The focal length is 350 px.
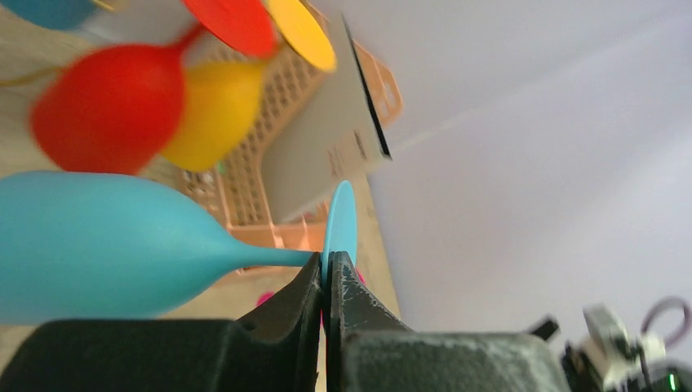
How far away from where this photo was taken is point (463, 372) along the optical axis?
0.100 ft

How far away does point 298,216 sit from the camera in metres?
0.546

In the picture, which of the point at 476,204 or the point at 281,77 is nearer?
the point at 281,77

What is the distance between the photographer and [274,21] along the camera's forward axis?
242 millimetres

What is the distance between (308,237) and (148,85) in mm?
447

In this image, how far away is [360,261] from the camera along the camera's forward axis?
0.885 meters

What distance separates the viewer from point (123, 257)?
12.9 centimetres

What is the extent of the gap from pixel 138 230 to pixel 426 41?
65.6 cm

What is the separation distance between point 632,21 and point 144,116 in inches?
38.50

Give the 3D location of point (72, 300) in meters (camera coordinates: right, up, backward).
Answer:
(-0.101, -0.036, -0.125)

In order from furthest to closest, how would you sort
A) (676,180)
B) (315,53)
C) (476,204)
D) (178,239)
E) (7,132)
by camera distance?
(476,204), (676,180), (7,132), (315,53), (178,239)

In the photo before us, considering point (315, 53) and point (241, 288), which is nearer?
point (315, 53)

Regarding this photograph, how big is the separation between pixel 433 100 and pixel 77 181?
0.839 meters

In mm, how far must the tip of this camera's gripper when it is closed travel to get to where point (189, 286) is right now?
59

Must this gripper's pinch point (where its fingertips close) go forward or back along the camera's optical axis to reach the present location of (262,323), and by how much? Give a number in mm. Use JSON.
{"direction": "back", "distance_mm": 74}

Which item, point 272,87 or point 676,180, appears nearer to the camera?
point 272,87

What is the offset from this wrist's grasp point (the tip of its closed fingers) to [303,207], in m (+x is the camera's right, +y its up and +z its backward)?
(-0.063, 0.013, -0.369)

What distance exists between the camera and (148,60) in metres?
0.221

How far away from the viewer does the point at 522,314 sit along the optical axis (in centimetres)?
84.1

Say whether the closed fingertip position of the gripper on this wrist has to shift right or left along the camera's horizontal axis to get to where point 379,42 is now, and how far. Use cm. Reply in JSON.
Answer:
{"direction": "right", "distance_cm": 6.0}

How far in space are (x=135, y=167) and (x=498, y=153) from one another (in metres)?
0.886

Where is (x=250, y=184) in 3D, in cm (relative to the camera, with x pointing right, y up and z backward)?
(-16.0, 2.3, -55.9)

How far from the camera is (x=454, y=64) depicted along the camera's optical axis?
75.7cm

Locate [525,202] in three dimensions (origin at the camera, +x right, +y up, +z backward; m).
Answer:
(0.440, -0.007, -0.883)

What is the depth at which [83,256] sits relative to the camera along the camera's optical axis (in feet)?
0.408

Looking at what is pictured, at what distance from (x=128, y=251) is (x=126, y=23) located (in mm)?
517

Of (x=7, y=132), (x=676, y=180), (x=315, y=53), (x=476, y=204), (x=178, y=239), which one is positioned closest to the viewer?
(x=178, y=239)
